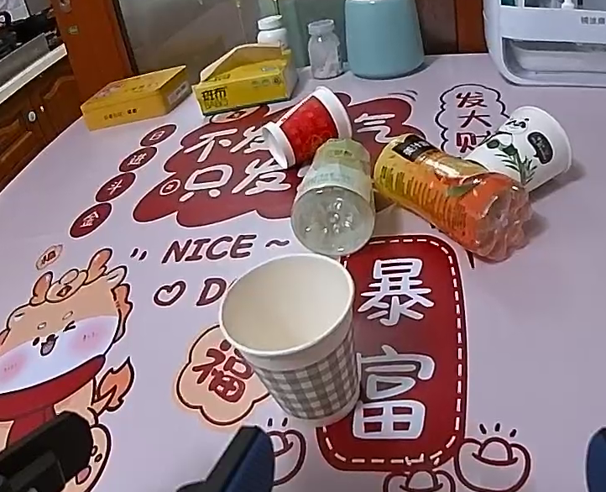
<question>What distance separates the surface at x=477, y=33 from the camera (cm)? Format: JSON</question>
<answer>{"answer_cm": 74.8}</answer>
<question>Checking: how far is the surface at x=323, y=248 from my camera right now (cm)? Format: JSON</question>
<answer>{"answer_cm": 41.8}</answer>
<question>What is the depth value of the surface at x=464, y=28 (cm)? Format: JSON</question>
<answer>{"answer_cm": 75.9}</answer>
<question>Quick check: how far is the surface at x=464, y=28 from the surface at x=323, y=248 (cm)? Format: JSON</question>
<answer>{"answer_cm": 55.0}</answer>
